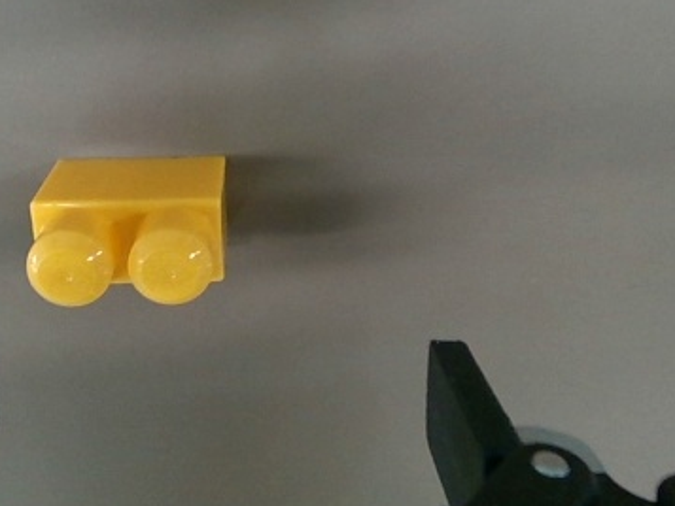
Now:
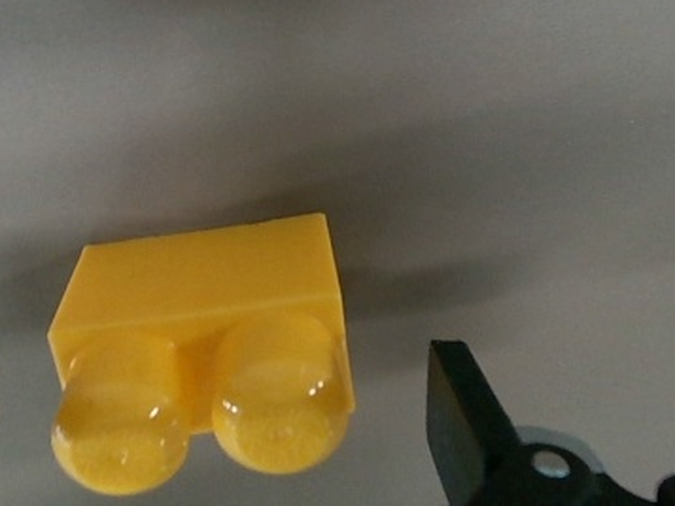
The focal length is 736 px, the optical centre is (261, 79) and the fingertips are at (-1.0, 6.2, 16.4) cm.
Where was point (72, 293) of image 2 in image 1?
[48, 184]
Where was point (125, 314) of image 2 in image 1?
[81, 199]
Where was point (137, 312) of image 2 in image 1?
[88, 198]
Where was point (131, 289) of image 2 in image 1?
[86, 187]
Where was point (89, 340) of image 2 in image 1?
[56, 212]
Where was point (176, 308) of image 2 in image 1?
[114, 199]
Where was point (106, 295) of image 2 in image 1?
[70, 187]
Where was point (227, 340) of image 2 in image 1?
[144, 221]
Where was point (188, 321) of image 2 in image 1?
[120, 207]
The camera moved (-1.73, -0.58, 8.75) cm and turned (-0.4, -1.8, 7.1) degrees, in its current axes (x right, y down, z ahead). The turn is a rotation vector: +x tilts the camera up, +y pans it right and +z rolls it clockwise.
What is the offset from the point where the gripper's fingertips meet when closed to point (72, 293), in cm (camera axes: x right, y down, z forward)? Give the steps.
Match in image 1: (48, 184)
Lens distortion: small
With the camera's turn undone = (48, 184) rotated by (0.4, 1.8, -7.1) degrees = (87, 202)
Parallax in y = 202 - 293 = -91 px
Pixels from centre = 202 - 79 = 123 px
Depth = (focal length * move down - pixels from centre * move ahead) / parallax = (736 * (-0.58) - 123 * 8.75) / (-91) = (-426.88 - 1076.25) / (-91) = -1503.13 / (-91) = 16.5 cm
Right of the camera = (x - centre x) * depth / focal length = (72 - 261) * 16.5 / 736 = -4.2 cm
Down from the camera = (y - centre y) * depth / focal length = (293 - 79) * 16.5 / 736 = 4.8 cm
Offset = (right, down, depth) - fingertips = (-4.2, 4.8, 16.5) - (-1.0, 6.2, 16.4) = (-3.2, -1.4, 0.1) cm
Is that point where the fingertips would close? maybe
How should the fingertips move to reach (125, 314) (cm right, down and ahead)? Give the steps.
Match in image 1: (81, 199)
Lens distortion: small
With the camera's turn undone = (81, 199) rotated by (0.4, 1.8, -7.1) degrees = (121, 213)
Parallax in y = 213 - 314 = -101 px
Pixels from centre = 213 - 79 = 134 px
Depth = (focal length * move down - pixels from centre * move ahead) / parallax = (736 * (-0.58) - 134 * 8.75) / (-101) = (-426.88 - 1172.5) / (-101) = -1599.38 / (-101) = 15.8 cm
Right of the camera = (x - centre x) * depth / focal length = (125 - 261) * 15.8 / 736 = -2.9 cm
Down from the camera = (y - centre y) * depth / focal length = (314 - 79) * 15.8 / 736 = 5.0 cm
Offset = (right, down, depth) - fingertips = (-2.9, 5.0, 15.8) - (-1.0, 6.2, 16.4) = (-1.9, -1.2, -0.6) cm
Is that point where the fingertips would close? maybe
